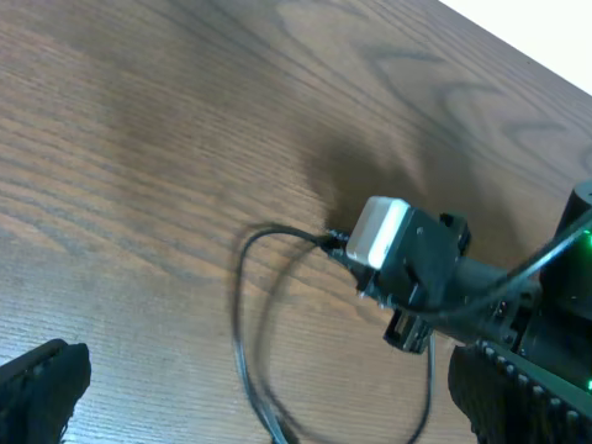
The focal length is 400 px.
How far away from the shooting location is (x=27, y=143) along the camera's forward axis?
0.863ft

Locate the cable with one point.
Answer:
(238, 307)

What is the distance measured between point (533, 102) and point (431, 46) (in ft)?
0.534

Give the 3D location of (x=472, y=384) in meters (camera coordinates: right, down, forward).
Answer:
(0.042, 0.039, 0.097)

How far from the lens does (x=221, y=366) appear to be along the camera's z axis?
309mm

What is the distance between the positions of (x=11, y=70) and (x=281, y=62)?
20.7 cm

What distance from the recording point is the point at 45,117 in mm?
269

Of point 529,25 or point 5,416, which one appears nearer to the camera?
point 5,416

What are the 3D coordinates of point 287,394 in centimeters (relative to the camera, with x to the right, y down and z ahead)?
(-0.7, 14.3, 33.2)

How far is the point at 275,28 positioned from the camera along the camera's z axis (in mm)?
352

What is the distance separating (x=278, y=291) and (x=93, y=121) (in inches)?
7.62

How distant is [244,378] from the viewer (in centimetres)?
31.7

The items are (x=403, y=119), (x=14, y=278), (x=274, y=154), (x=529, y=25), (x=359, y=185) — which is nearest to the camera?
(x=14, y=278)

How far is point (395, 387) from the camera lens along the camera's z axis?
1.241 feet

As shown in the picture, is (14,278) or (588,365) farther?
(14,278)

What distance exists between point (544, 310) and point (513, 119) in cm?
30.6

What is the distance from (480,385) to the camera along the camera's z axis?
9.1 cm

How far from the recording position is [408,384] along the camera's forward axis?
15.17 inches
